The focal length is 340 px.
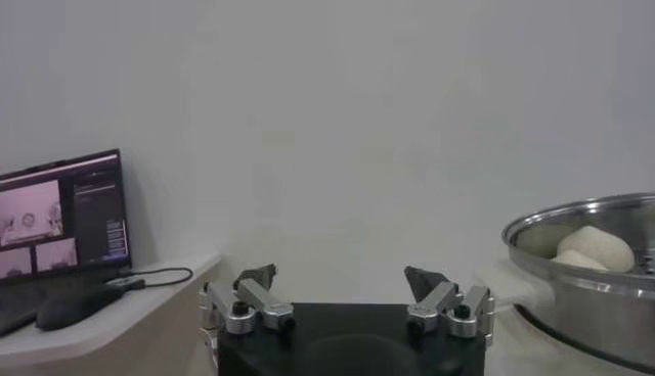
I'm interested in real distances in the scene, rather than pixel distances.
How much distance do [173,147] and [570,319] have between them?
2.298 feet

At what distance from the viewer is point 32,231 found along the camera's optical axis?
694 mm

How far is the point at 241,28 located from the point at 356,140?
0.32 m

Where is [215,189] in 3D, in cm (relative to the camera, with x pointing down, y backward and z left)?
(0.0, -69.4, 23.4)

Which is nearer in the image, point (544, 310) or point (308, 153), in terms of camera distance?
point (544, 310)

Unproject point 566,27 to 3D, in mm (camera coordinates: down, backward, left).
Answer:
(-289, -593, -423)

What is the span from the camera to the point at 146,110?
69.9 centimetres

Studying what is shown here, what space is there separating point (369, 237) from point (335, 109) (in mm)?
259

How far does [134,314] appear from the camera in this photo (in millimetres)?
436

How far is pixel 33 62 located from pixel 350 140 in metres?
0.71

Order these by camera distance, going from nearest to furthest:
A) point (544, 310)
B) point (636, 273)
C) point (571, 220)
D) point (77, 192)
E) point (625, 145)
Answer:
point (544, 310), point (636, 273), point (571, 220), point (625, 145), point (77, 192)

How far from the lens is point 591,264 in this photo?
354mm

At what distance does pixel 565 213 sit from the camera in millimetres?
459

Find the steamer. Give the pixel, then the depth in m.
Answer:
(588, 271), 0.269 m

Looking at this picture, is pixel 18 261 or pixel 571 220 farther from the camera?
pixel 18 261

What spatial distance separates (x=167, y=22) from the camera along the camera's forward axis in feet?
2.23

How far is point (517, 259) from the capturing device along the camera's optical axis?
1.134 ft

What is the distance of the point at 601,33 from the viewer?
23.04 inches
